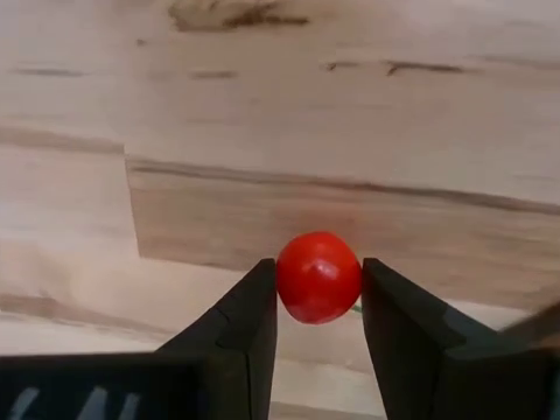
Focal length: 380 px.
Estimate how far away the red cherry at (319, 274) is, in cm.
10.9
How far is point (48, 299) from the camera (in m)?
0.145
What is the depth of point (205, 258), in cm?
12.6
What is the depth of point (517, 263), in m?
0.118
